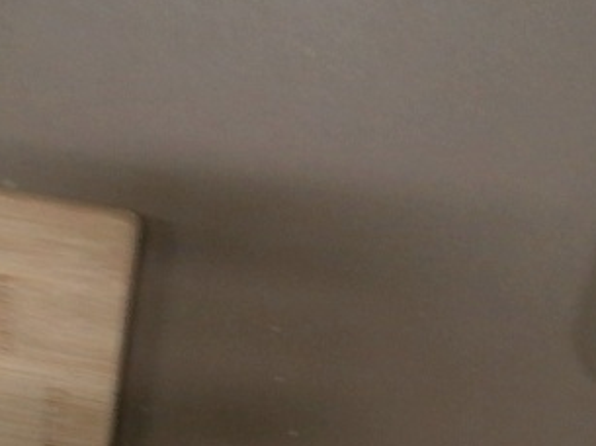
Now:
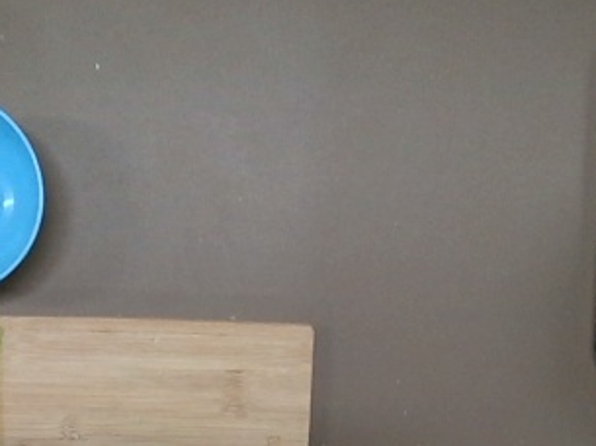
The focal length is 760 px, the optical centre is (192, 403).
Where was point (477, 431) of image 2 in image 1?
[389, 424]
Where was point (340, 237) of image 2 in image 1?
[209, 66]
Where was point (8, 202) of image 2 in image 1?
out of view
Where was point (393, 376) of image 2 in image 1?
[269, 321]
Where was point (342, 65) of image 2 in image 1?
out of view
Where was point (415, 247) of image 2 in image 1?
[340, 104]
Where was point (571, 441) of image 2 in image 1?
out of view
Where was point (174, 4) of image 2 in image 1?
out of view
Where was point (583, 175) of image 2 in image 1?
out of view
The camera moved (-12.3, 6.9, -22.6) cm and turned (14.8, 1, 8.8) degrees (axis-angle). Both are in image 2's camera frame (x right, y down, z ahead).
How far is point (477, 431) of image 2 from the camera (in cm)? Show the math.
In image 1: (389, 424)
Lens distortion: small
With the camera's turn undone = (389, 424) rotated by (-14.8, -1, -8.8) degrees = (398, 594)
Disparity in y = 594 − 431 = 163 px
Pixels from centre = 594 − 403 = 191 px
Depth = (focal length × move down − pixels from centre × move ahead) ÷ disparity = (760 × 6.9 − 191 × (-22.6)) ÷ 163 = (5244 − (-4316.6)) ÷ 163 = 9560.6 ÷ 163 = 58.7 cm
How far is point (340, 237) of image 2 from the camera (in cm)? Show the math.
In image 1: (209, 66)
Lens distortion: small
With the camera's turn undone = (209, 66) rotated by (-14.8, -1, -8.8) degrees = (161, 283)
Disparity in x = 161 − 340 = -179 px
Pixels from centre = 161 − 192 = -31 px
Depth = (focal length × move right − pixels from centre × move ahead) ÷ disparity = (760 × (-12.3) − (-31) × (-22.6)) ÷ (-179) = (-9348 − 700.6) ÷ (-179) = -10048.6 ÷ (-179) = 56.1 cm
